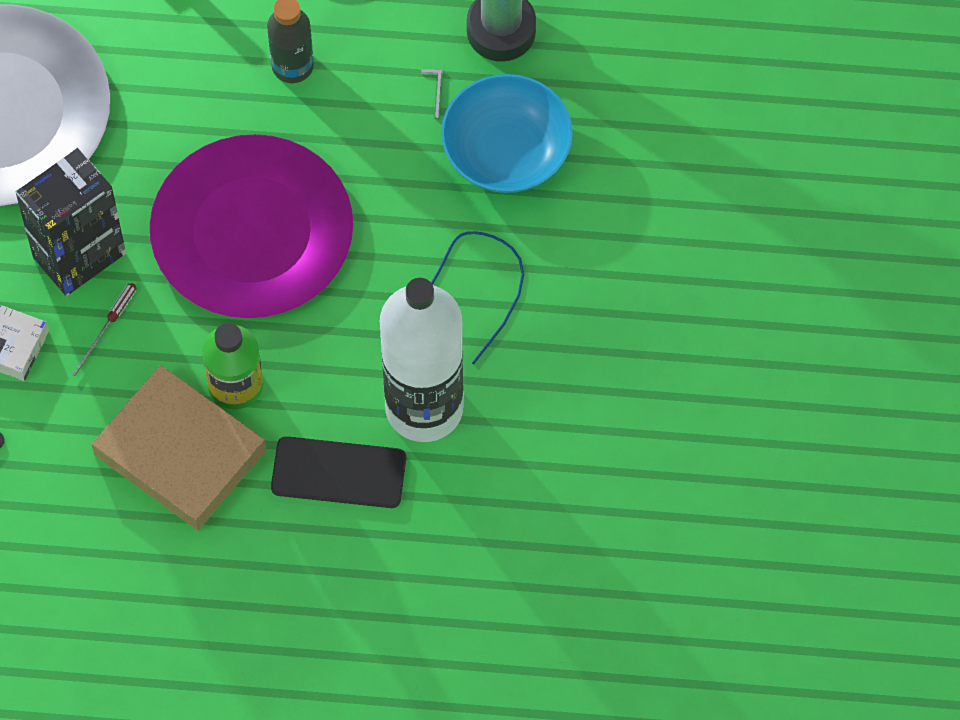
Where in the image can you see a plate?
(251, 226)

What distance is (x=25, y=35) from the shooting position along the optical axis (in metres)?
4.273

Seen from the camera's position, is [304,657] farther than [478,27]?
No

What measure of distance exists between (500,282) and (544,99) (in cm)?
22.9

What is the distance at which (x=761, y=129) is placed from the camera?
423.5 centimetres

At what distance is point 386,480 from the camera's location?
13.291ft

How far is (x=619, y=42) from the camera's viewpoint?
428.1cm

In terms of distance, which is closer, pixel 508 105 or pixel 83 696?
pixel 83 696

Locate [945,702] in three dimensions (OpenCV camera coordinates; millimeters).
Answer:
(505, 372, 3956)

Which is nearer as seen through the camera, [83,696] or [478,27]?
[83,696]

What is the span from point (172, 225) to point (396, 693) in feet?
2.025

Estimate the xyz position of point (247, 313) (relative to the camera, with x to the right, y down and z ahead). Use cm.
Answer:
(-26.3, -5.3, 412.6)

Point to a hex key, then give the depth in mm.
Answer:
[438, 89], 4250 mm

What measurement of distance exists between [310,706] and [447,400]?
1.199 ft

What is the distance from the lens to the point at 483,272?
4.162 meters

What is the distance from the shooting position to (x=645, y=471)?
4064 mm

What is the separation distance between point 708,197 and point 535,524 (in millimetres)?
451

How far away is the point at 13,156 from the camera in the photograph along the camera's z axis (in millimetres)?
4217

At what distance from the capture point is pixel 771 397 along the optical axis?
4100 mm
